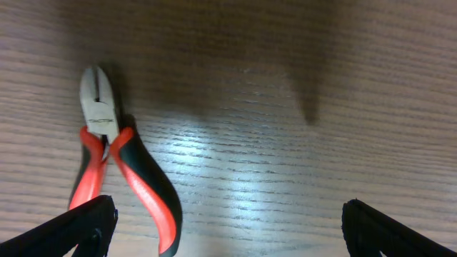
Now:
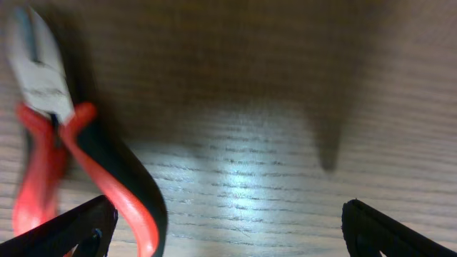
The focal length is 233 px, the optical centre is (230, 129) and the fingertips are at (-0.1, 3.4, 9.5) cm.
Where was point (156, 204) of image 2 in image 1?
[174, 205]
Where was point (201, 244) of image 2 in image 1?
[208, 239]
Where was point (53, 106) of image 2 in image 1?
[107, 130]
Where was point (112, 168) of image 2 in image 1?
[143, 176]
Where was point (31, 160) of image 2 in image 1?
[84, 170]
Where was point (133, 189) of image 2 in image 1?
[157, 192]
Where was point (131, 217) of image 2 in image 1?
[156, 215]
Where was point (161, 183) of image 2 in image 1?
[178, 188]
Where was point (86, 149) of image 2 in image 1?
[126, 161]
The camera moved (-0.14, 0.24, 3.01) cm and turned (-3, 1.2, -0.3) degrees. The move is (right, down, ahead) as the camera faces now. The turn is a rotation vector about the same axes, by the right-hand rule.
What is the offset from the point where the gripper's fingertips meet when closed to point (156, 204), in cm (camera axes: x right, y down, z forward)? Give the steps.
Match in image 1: (174, 205)
Lens distortion: small
Without the rotation = (174, 205) rotated by (3, -1.2, 0.3) degrees = (169, 192)
Disparity in x = 169 - 156 = 13 px
Pixels from centre = 169 - 230 = -61 px
Depth = (focal length × move right - pixels from centre × move ahead) / disparity = (233 × (-0.14) - (-61) × 3.01) / 13 = (-32.62 - (-183.61)) / 13 = 150.99 / 13 = 11.6 cm
Right of the camera = (x - centre x) × depth / focal length = (156 - 230) × 11.6 / 233 = -3.7 cm
Down from the camera = (y - centre y) × depth / focal length = (204 - 129) × 11.6 / 233 = 3.7 cm
From the fingertips = (right, down, depth) - fingertips = (-3.7, 3.7, 11.6) - (-0.1, 3.4, 9.5) = (-3.6, 0.3, 2.1) cm
Would closing now pinch that exact spot? no
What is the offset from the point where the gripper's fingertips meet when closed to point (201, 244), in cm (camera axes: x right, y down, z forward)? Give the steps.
Match in image 1: (208, 239)
Lens distortion: small
Without the rotation = (208, 239) rotated by (3, -1.2, 0.3) degrees = (203, 225)
Disparity in y = 225 - 244 = -19 px
Pixels from centre = 225 - 129 = 96 px
Depth = (focal length × move down - pixels from centre × move ahead) / disparity = (233 × 0.24 - 96 × 3.01) / (-19) = (55.92 - 288.96) / (-19) = -233.04 / (-19) = 12.3 cm
Right of the camera = (x - centre x) × depth / focal length = (201 - 230) × 12.3 / 233 = -1.5 cm
Down from the camera = (y - centre y) × depth / focal length = (244 - 129) × 12.3 / 233 = 6.1 cm
From the fingertips = (right, down, depth) - fingertips = (-1.5, 6.1, 12.3) - (-0.1, 3.4, 9.5) = (-1.4, 2.7, 2.8) cm
Would closing now pinch that exact spot? no
